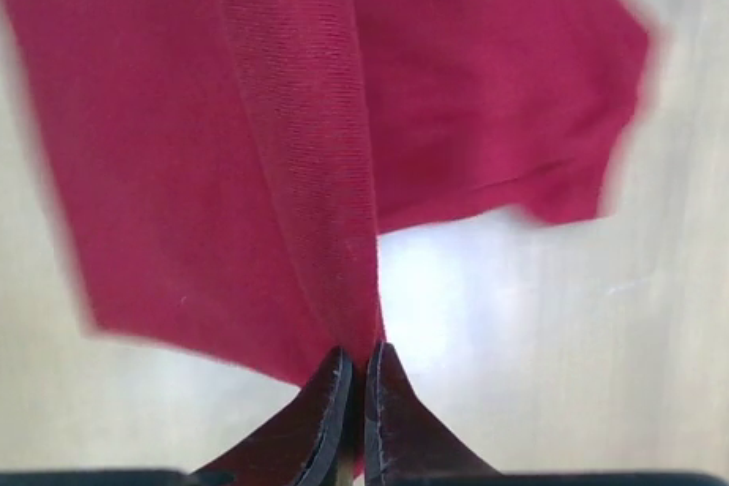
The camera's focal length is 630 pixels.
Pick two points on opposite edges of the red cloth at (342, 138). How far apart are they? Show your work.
True size ≈ 24.9 cm
Edges: (41, 138), (616, 138)
Size in pixels = 616 − 41 = 575 px
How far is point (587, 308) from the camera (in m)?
0.304
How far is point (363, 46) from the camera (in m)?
0.249
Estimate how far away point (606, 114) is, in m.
0.272
